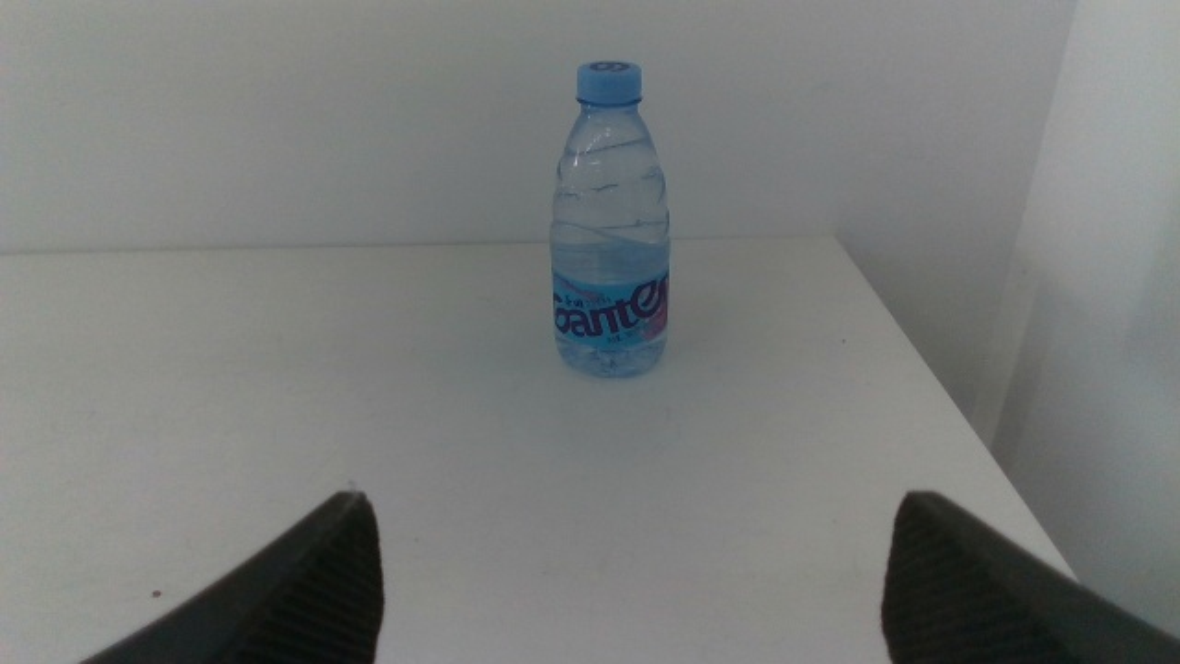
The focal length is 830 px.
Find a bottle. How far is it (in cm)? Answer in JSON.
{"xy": [609, 231], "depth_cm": 42.0}
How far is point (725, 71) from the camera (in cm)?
57.4
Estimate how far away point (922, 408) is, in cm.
43.9
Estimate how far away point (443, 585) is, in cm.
33.5
